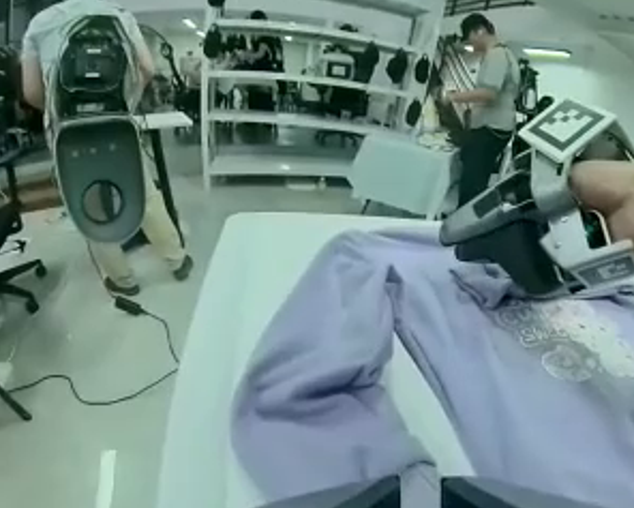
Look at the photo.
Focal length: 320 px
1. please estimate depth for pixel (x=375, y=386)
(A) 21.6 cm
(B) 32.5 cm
(A) 21.6 cm
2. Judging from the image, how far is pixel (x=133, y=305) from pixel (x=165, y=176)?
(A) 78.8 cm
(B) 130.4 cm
(A) 78.8 cm
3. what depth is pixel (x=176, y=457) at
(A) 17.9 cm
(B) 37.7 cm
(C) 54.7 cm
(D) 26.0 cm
(A) 17.9 cm
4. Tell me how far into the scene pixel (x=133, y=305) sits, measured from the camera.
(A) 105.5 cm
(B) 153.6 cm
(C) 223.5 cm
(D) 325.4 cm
(B) 153.6 cm
